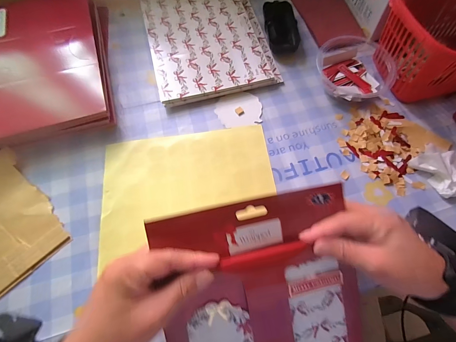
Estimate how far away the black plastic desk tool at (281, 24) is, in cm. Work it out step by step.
Edge pixels: (276, 0), (286, 54)
Real size across the view: about 9.6 cm
Apparent size = sqrt((286 - 276)^2 + (54 - 0)^2) = 55 px
Focal length: about 260 px
Depth = focal length * real size / apparent size = 260 * 9.6 / 55 = 45.4 cm
